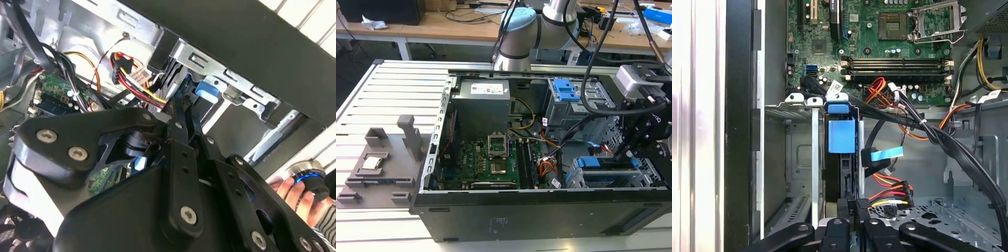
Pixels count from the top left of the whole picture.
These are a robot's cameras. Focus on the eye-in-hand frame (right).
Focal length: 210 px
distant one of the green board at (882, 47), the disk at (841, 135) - The green board.
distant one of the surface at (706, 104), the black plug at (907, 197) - The surface at (706, 104).
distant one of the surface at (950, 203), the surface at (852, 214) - The surface at (950, 203).
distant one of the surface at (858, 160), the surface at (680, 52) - The surface at (680, 52).
